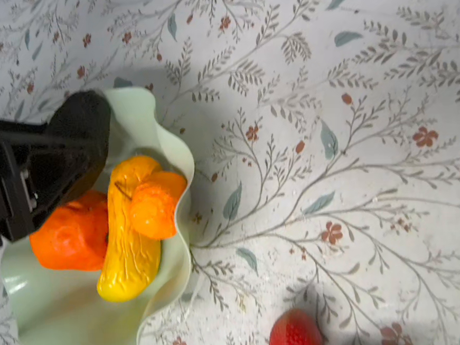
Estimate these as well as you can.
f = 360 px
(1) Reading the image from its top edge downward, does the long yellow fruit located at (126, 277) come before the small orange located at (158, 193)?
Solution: no
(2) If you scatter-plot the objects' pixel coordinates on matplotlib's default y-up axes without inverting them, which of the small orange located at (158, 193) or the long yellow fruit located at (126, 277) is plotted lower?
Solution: the small orange
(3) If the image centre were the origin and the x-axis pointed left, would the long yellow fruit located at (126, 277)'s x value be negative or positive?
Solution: positive
